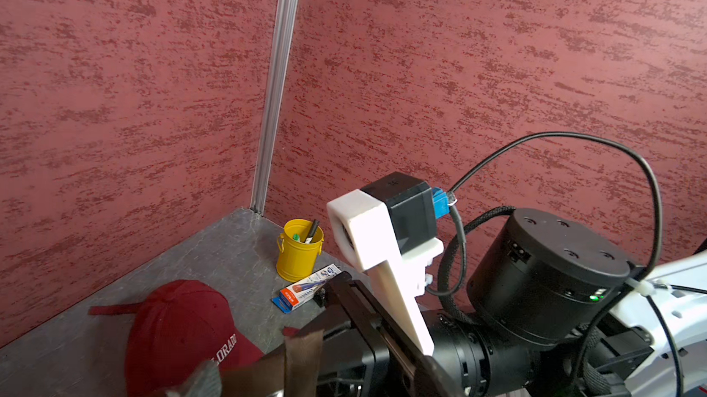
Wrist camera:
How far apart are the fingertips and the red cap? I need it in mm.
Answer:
389 mm.
